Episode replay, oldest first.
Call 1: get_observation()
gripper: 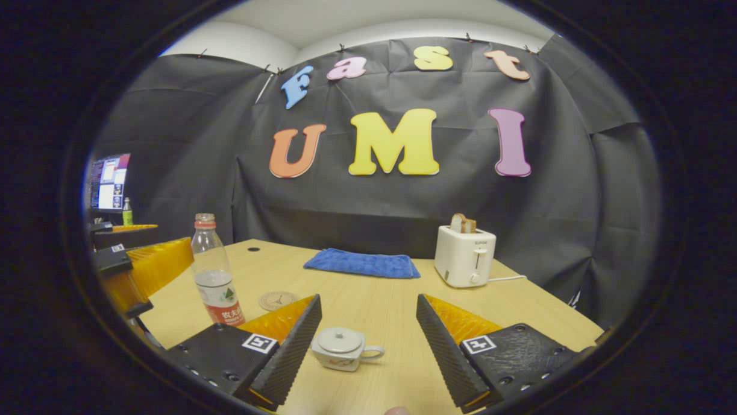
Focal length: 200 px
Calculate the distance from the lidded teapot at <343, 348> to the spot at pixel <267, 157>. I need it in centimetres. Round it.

117cm

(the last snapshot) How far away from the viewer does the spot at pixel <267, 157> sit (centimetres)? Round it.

104cm

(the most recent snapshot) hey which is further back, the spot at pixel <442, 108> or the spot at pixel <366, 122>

The spot at pixel <366, 122>

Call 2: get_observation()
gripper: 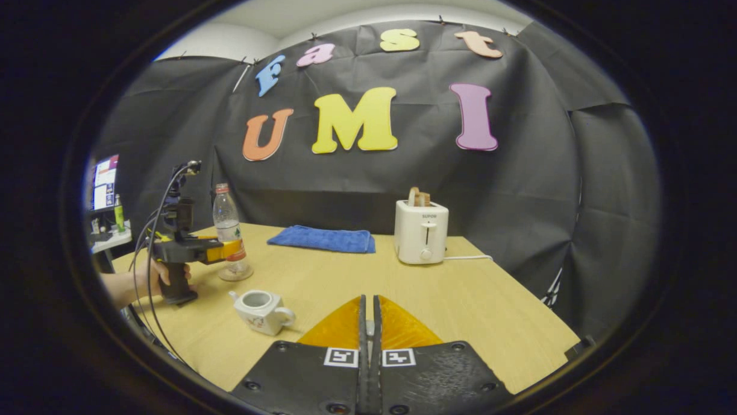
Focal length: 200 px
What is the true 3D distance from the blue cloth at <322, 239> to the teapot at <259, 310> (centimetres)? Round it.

47cm

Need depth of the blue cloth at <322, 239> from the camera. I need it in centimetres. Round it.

66cm

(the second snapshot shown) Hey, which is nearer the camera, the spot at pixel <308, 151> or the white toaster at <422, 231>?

The white toaster at <422, 231>

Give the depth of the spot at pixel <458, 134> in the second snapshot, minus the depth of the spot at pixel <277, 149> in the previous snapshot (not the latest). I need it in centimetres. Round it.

-40cm

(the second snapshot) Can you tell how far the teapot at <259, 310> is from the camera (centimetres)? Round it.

19cm

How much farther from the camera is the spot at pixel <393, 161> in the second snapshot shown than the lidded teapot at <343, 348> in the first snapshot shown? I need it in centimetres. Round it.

55cm

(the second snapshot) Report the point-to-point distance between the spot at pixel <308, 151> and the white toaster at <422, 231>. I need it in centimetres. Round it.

65cm

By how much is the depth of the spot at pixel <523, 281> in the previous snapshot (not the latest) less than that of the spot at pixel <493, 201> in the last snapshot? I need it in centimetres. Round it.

20cm

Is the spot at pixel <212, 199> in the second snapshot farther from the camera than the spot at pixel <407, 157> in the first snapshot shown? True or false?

True

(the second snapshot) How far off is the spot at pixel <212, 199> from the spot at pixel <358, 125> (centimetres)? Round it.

112cm

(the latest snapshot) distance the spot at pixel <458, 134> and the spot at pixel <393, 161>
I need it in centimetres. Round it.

27cm

